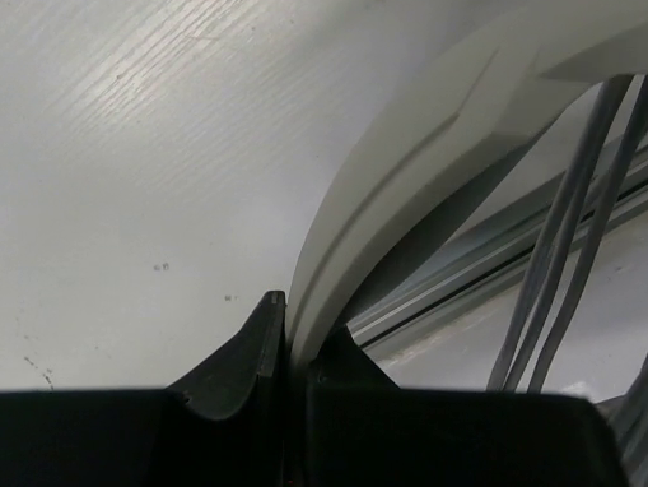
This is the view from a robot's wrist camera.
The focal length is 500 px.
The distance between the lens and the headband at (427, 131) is 0.082 m.
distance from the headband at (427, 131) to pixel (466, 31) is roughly 0.157 m
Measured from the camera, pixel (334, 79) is 0.224 m away.
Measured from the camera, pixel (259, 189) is 0.251 m away.
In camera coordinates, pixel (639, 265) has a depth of 0.268 m.
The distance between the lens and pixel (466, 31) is 0.214 m.
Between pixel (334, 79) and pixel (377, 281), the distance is 0.150 m.
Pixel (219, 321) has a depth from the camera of 0.294 m.
